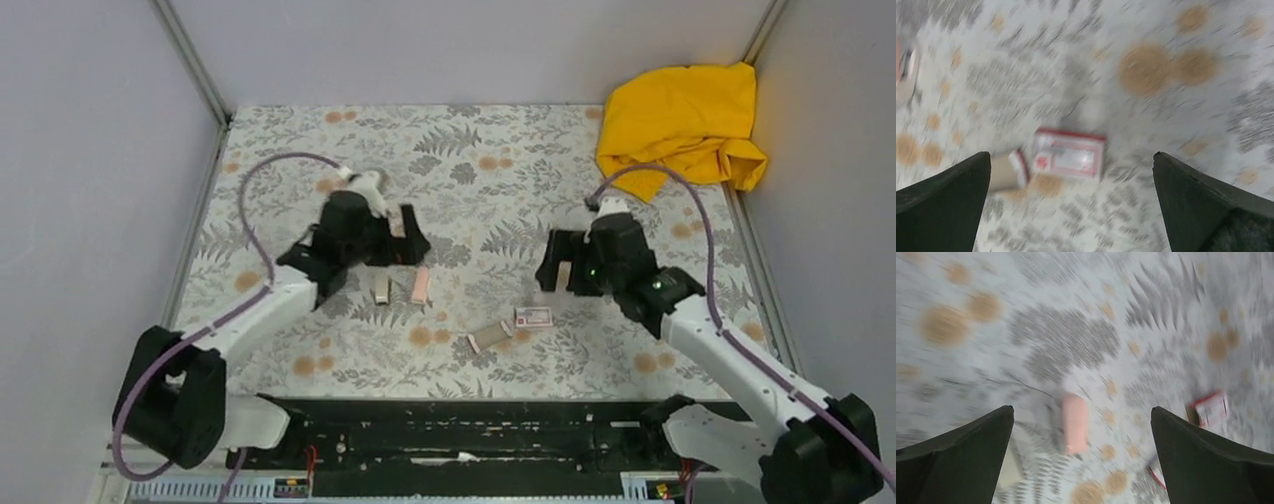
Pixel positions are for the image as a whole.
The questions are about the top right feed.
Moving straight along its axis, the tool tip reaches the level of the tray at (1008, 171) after 7.0 centimetres.
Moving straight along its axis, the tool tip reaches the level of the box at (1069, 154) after 6.4 centimetres.
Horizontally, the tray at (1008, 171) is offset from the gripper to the left.
